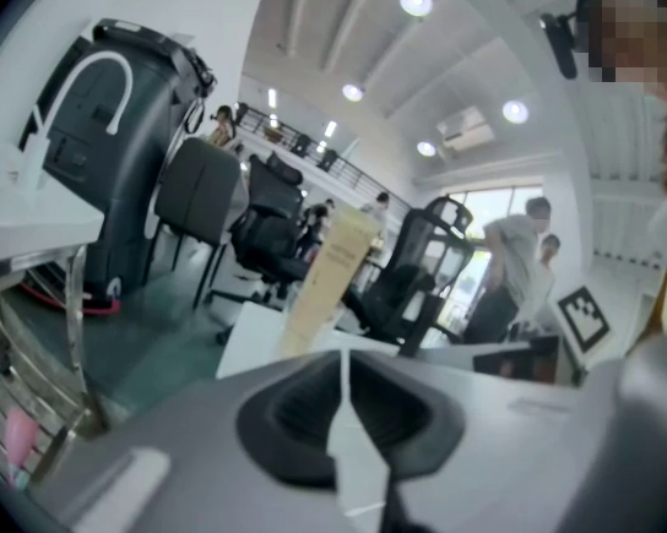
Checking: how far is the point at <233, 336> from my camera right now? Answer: 0.23 m or so.
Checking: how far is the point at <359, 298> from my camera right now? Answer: 0.94 m or so.
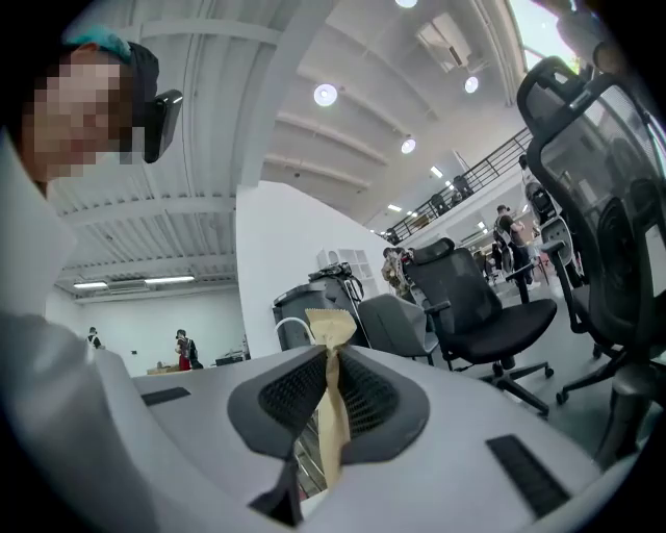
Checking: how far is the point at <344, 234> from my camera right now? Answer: 3.12 m or so.
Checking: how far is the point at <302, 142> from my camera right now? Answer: 4.00 m or so.
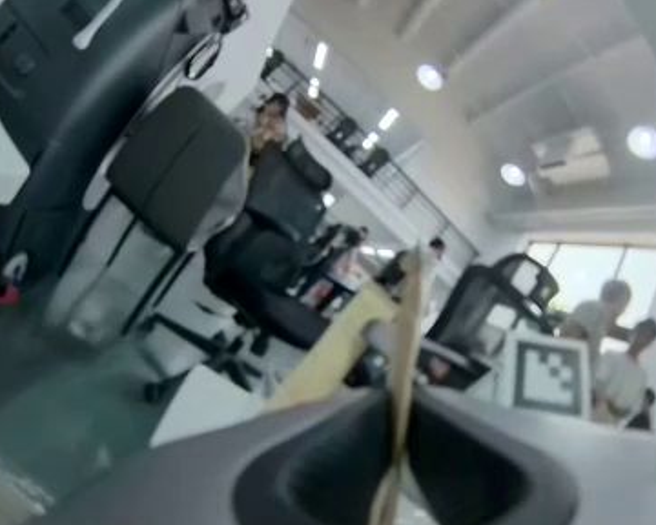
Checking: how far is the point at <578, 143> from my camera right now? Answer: 3.14 m or so.
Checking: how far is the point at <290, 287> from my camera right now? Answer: 1.39 m or so.
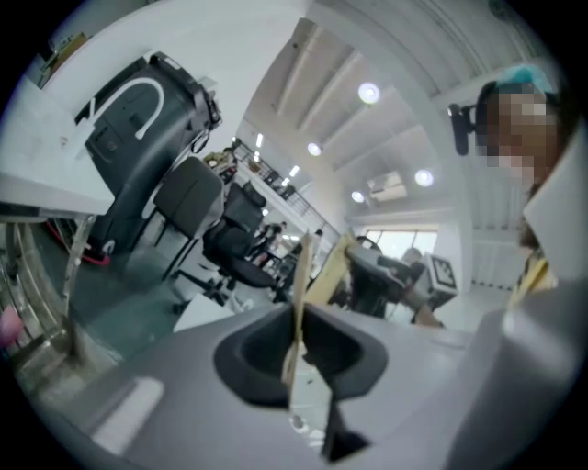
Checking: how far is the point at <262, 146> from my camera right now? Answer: 5.31 m or so.
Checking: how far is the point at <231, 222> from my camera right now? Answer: 0.76 m or so.
